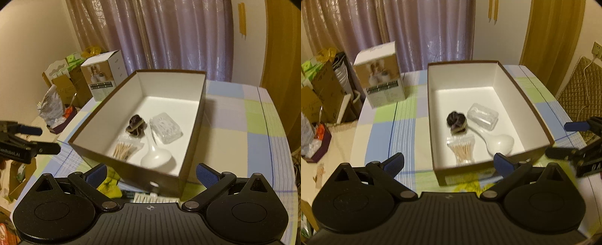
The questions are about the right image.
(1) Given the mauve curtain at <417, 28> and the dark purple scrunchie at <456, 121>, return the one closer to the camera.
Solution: dark purple scrunchie
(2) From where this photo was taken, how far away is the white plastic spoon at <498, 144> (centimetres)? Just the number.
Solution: 33.0
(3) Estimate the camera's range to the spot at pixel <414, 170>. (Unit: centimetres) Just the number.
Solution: 31.1
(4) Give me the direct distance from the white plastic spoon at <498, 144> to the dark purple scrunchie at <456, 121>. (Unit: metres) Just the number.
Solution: 0.123
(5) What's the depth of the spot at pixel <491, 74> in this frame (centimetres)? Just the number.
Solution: 46.5
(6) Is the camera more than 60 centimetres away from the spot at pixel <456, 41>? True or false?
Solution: true
